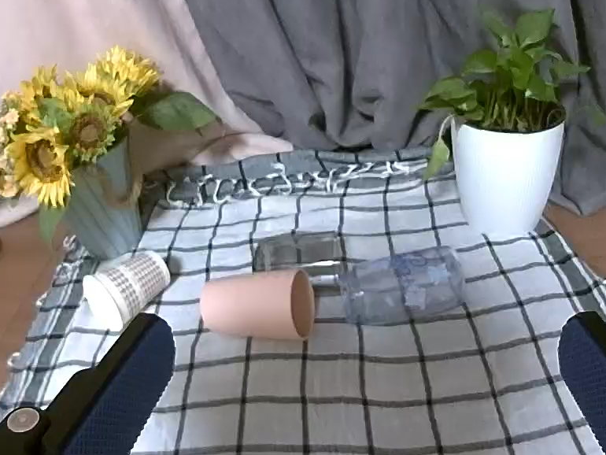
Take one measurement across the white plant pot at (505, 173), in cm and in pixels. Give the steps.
Physical size ~ 12.0 cm
Edges: (456, 178), (553, 179)
Size in pixels = sqrt((553 - 456)**2 + (179 - 178)**2) = 97 px
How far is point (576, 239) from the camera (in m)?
0.58
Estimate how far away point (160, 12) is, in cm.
63.5
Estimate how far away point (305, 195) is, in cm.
72.0
